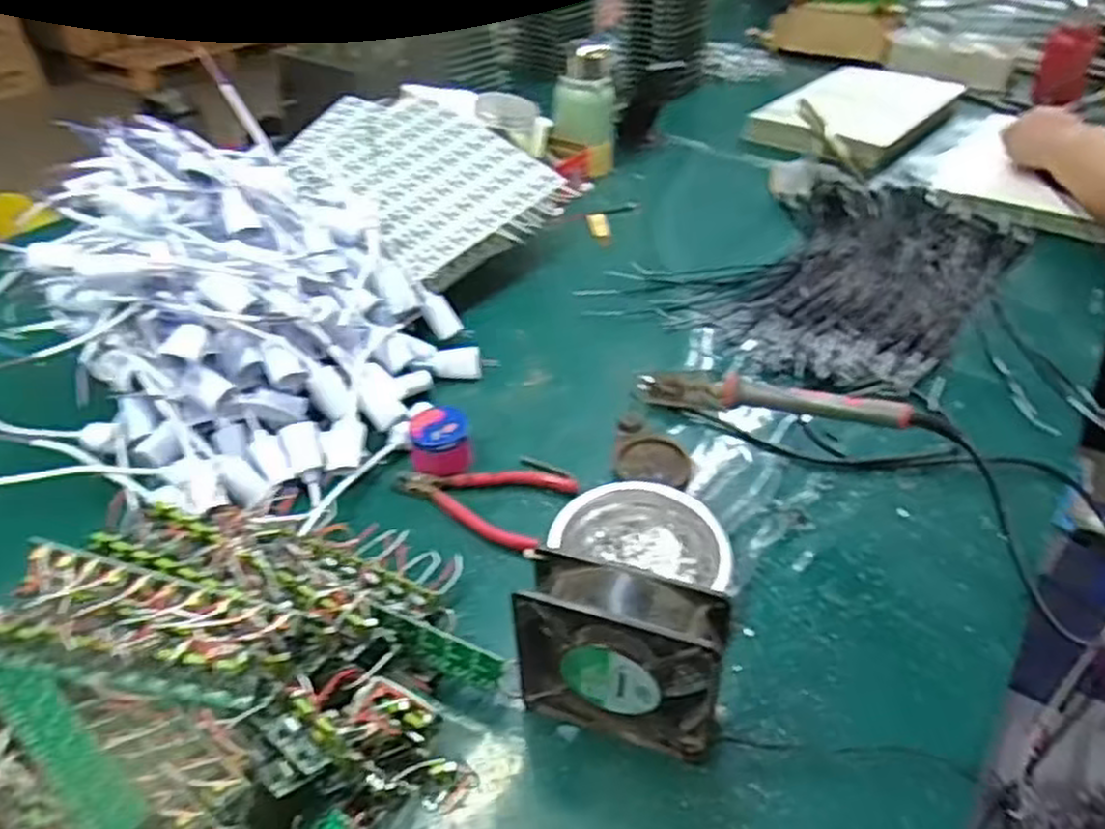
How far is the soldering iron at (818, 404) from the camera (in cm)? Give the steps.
Edge pixels: (637, 390), (944, 418)
Actual span parallel to the image plane ≈ 23.9 cm
Span in the image = √((944 - 637)² + (418 - 390)²) = 308 px
Focal length ≈ 770 px
Depth = focal length · actual span / span in the image = 770 · 23.9 / 308 = 59.8 cm
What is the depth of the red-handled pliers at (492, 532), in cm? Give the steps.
Edge pixels: (402, 486), (580, 486)
Actual span parallel to the image plane ≈ 15.2 cm
Span in the image = 580 - 402 = 178 px
Depth = focal length · actual span / span in the image = 770 · 15.2 / 178 = 65.8 cm
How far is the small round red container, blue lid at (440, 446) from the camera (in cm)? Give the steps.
Edge pixels: (440, 406), (440, 477)
Actual span parallel to the image plane ≈ 6.3 cm
Span in the image = 477 - 406 = 71 px
Depth = focal length · actual span / span in the image = 770 · 6.3 / 71 = 68.3 cm
